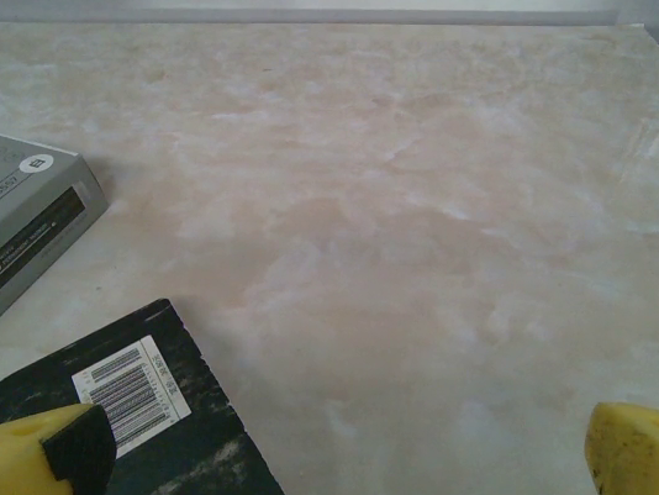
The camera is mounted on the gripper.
<question>lateral delta fingertips to the black book
Measure in cm. Roughly is fine. Answer in a sentence.</question>
<answer>The TCP must translate sideways to align with the black book, by 5 cm left.</answer>
<question>side-to-side offset of the grey box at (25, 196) from fingertips
Measure in cm. Roughly is fine. Answer in a sentence.</question>
<answer>The side offset from the fingertips to the grey box works out to 13 cm left.</answer>
<question>How far should I advance the hand so its fingertips are level with the black book? Measure in cm. Roughly is fine. Answer in a sentence.</question>
<answer>Counting only the direction the gripper points, the black book is ahead of the jaw tips by 3 cm.</answer>
<question>How much should the hand move up or down, in its own frame, to line up with the black book? Measure in cm. Roughly is fine. Answer in a sentence.</question>
<answer>The gripper's vertical error to the black book, expressed in its own frame, is 5 cm down.</answer>
<question>In the direction the gripper is pointing, how far off is the grey box? Measure in cm. Roughly is fine. Answer in a sentence.</question>
<answer>Projected onto the approach axis, the distance from the fingertips to the grey box comes to 12 cm.</answer>
